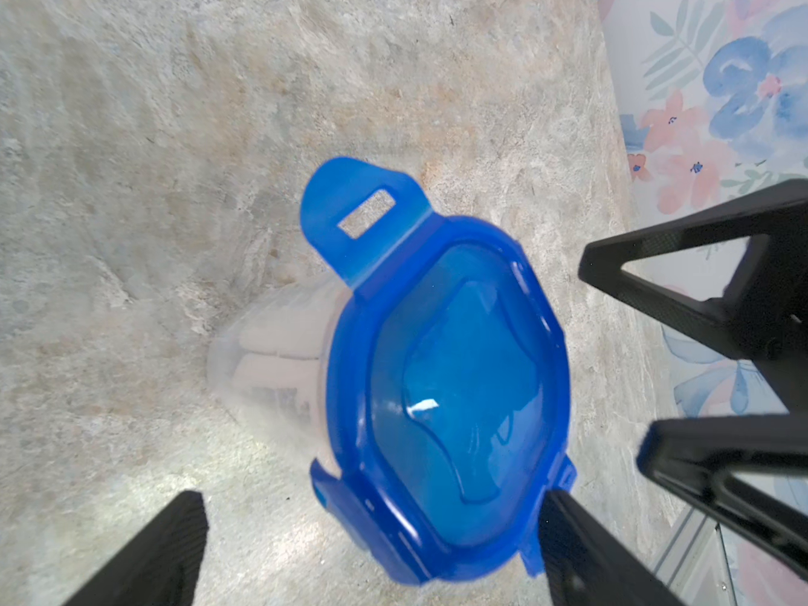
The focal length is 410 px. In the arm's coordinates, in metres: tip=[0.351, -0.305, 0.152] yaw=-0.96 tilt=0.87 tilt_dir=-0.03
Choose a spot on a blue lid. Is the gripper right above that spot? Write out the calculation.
Blue lid: at (410, 505)
Spot straight below the gripper: (376, 504)
Error right in the picture ≈ 0.001 m
Error up in the picture ≈ 0.002 m
Picture right, in the arm's axes = (cos(yaw), sin(yaw)) = (cos(-0.96), sin(-0.96)) = (0.574, -0.819)
Picture up, in the arm's axes = (-sin(yaw), cos(yaw)) = (0.819, 0.574)
Move = error right · picture right + error up · picture up = 0.001 · (0.574, -0.819) + 0.002 · (0.819, 0.574) = (0.002, 0.000) m
Target = tip + move = (0.351, -0.305) + (0.002, 0.000) = (0.353, -0.305) m
Length of the move = √(0.002² + 0.000²) = 0.002 m
Lined up (within 0.02 m)? 0.002 < 0.02, so yes
